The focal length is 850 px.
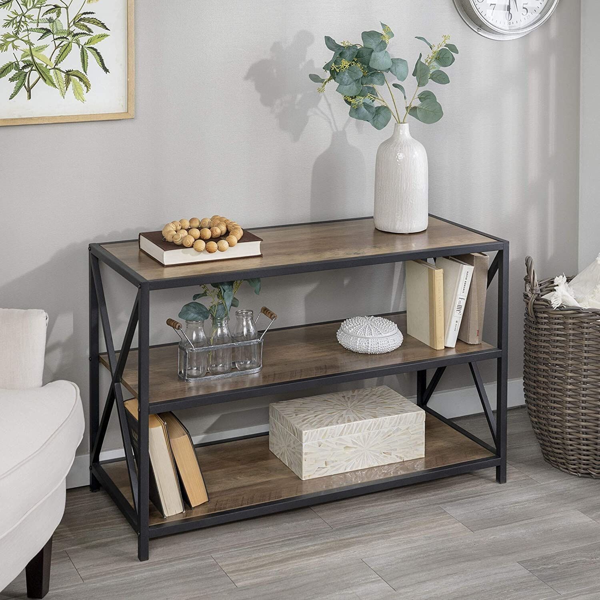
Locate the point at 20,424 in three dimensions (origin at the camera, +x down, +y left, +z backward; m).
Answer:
(0.25, 0.57, -1.73)

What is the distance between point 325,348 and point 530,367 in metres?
0.65

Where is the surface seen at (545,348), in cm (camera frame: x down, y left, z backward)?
(14, -72, -250)

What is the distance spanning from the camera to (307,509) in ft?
7.82

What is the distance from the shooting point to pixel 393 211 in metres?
2.41

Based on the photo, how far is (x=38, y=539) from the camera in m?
1.79

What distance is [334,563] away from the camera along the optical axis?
212 centimetres

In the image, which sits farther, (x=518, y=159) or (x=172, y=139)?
(x=518, y=159)

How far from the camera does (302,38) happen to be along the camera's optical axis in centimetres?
247

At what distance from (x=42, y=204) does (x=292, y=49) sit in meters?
0.84

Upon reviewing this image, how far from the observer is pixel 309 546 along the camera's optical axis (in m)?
2.20

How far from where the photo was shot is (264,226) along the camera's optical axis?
101 inches

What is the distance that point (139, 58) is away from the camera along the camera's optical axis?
90.1 inches

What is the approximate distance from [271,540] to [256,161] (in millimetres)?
1075

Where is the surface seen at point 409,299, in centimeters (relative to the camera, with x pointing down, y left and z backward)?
(0, -33, -256)

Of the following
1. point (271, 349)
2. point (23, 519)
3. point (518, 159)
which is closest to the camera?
point (23, 519)

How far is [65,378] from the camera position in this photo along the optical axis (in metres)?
2.43

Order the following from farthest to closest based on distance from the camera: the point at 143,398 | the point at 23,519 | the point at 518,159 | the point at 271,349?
1. the point at 518,159
2. the point at 271,349
3. the point at 143,398
4. the point at 23,519

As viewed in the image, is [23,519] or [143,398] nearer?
[23,519]

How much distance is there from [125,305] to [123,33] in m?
0.75

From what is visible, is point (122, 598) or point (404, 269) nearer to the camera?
point (122, 598)

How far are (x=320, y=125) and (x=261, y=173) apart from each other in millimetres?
234

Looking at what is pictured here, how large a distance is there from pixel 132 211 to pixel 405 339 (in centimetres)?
88
